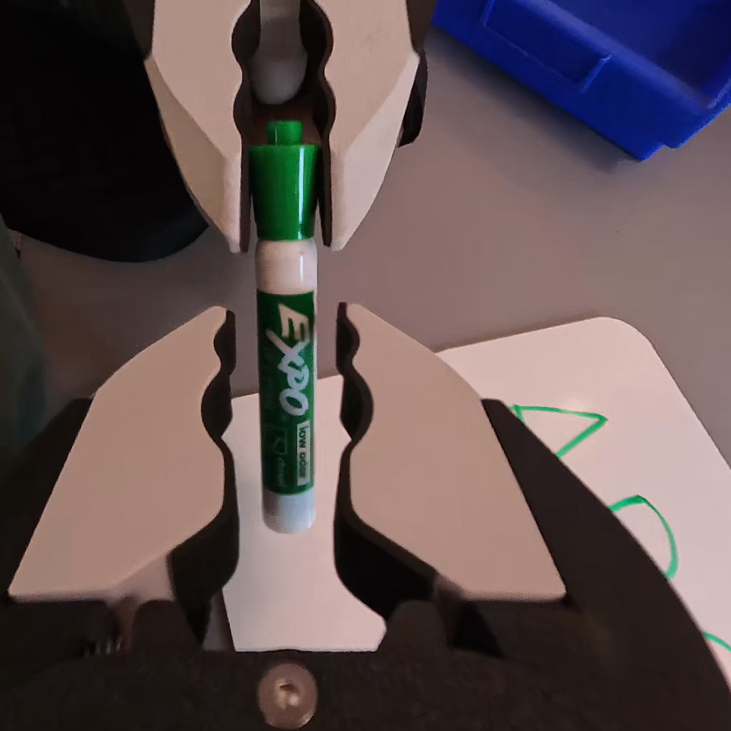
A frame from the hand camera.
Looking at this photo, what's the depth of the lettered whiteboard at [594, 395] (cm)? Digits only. 25.7
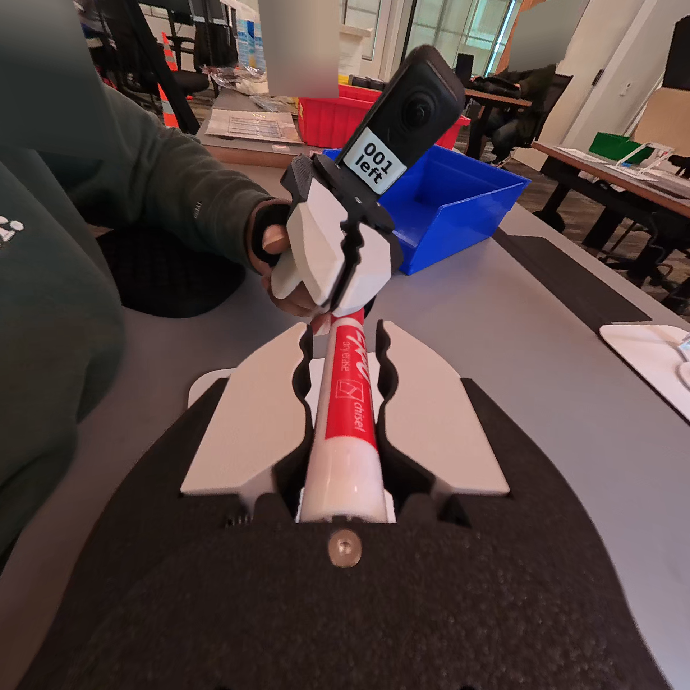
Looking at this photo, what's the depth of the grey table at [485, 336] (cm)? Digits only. 34.6
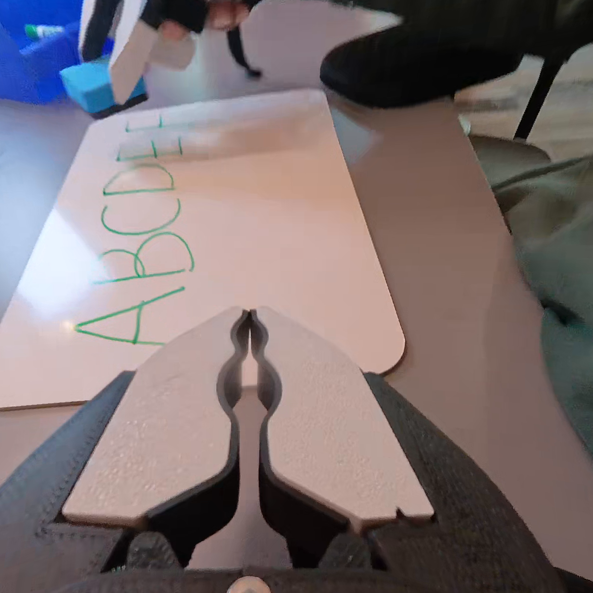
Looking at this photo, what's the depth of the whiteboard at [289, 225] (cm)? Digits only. 27.1
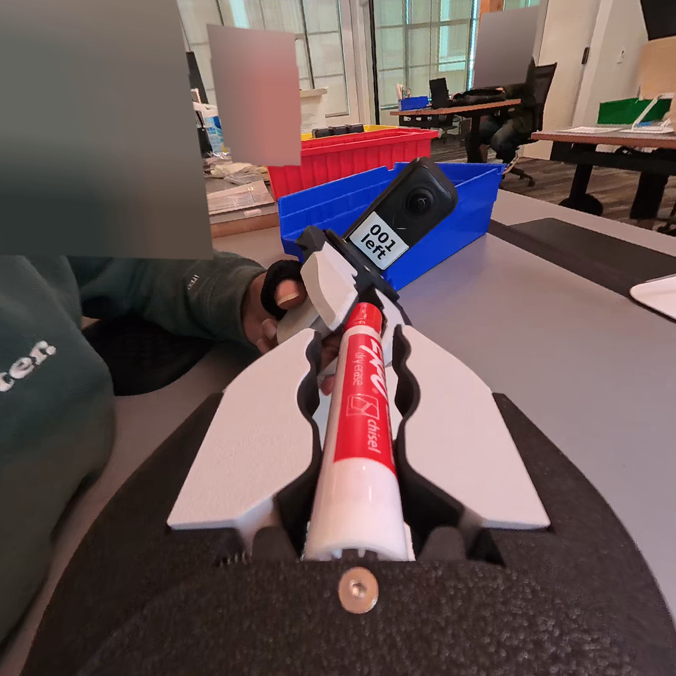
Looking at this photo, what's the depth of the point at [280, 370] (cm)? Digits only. 10.3
